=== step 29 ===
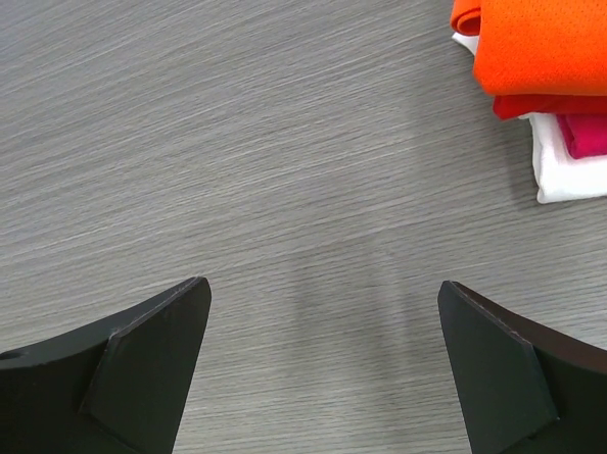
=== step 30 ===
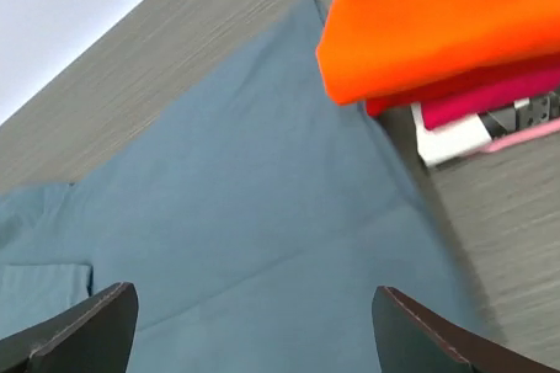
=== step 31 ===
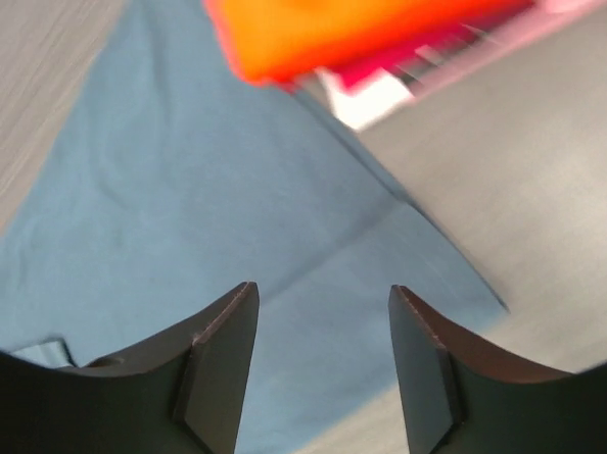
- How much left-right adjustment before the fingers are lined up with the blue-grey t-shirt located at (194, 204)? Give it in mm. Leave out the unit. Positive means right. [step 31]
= -111
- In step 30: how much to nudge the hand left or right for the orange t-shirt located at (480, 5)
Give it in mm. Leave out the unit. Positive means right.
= 114
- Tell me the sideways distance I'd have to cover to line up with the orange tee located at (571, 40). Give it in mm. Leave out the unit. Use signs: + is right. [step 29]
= 80
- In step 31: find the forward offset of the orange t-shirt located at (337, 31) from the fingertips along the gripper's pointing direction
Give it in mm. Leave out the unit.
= 108
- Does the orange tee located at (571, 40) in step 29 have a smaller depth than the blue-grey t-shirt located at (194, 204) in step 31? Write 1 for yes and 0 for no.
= 1
